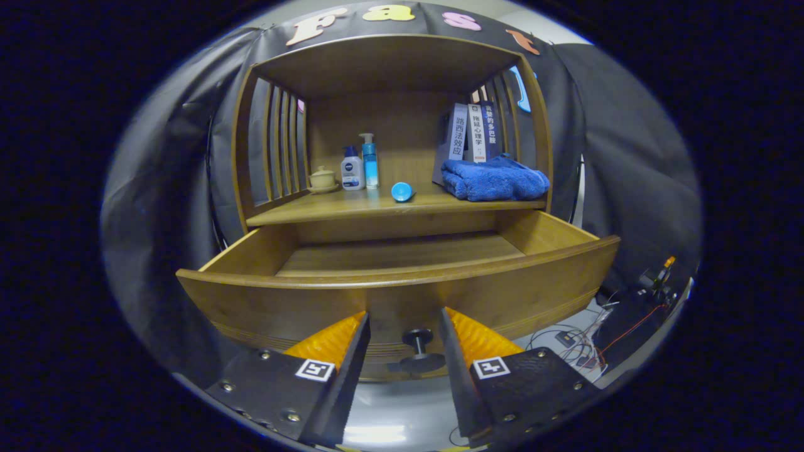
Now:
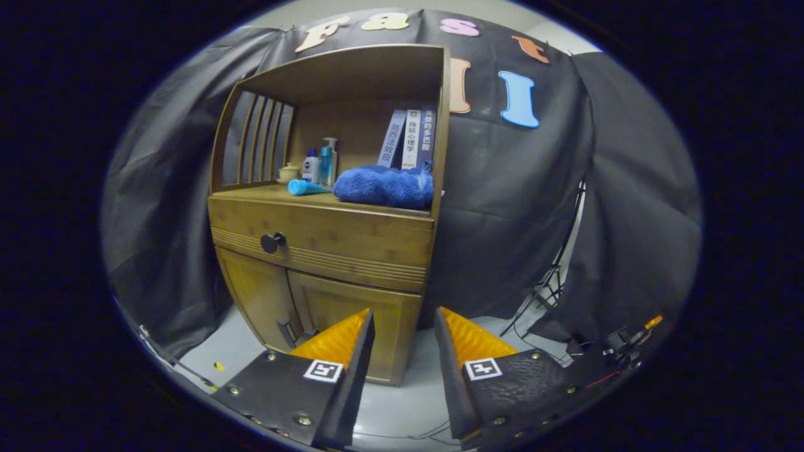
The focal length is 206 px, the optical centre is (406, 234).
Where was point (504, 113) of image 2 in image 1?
[519, 103]
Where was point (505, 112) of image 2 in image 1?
[521, 102]
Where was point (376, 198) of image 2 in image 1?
[509, 194]
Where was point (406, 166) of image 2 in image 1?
[477, 159]
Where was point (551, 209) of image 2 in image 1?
[564, 183]
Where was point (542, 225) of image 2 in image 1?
[560, 197]
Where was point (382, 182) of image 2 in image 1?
[515, 179]
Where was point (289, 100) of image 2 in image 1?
[301, 92]
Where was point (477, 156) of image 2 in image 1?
hidden
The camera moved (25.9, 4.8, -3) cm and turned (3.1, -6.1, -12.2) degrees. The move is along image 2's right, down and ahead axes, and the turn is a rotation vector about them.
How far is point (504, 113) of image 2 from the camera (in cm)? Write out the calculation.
In image 1: (519, 103)
Lens distortion: too large to triangulate
Estimated depth ≈ 54.7 cm
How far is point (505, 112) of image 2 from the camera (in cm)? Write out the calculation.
In image 1: (521, 102)
Lens distortion: too large to triangulate
Estimated depth ≈ 54.4 cm
